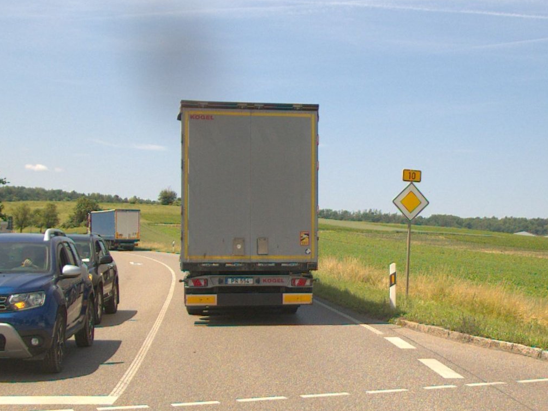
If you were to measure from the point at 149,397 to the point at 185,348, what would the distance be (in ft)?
13.3

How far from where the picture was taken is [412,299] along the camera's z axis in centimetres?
2064

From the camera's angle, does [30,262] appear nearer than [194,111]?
Yes

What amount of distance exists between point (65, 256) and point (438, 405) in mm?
5831

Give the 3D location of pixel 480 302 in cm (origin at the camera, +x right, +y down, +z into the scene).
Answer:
(471, 212, 1983)

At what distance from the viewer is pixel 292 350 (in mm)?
12852

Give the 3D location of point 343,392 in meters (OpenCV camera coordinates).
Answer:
(0.73, 1.90, 9.31)

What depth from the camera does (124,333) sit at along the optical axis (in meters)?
15.4

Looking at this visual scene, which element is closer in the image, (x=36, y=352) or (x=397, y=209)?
(x=36, y=352)

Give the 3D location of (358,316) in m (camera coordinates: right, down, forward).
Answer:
(1.78, 2.23, 18.37)

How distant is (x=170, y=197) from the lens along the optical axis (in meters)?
15.9

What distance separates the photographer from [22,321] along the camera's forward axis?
9.91 meters

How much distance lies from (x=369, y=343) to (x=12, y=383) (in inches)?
224

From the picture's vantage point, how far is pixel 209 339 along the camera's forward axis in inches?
566

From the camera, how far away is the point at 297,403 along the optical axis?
8.79m

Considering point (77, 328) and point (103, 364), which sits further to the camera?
point (77, 328)

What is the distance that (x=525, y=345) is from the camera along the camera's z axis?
482 inches

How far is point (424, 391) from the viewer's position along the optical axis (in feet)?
30.5

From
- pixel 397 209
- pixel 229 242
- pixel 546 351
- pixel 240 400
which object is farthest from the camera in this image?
pixel 397 209

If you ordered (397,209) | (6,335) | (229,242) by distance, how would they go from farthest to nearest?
(397,209) > (229,242) > (6,335)

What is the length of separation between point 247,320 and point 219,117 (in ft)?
13.4

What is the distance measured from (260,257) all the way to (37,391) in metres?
7.04

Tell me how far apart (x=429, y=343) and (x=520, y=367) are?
8.77 ft
